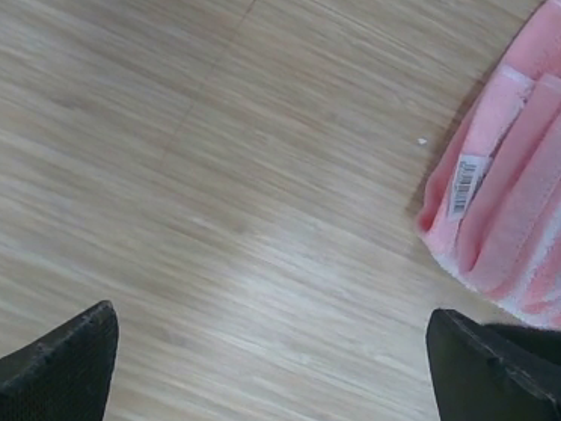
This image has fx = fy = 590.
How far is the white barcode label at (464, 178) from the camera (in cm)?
29.0
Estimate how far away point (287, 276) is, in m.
0.305
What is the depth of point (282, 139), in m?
0.288
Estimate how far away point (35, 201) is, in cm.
28.8
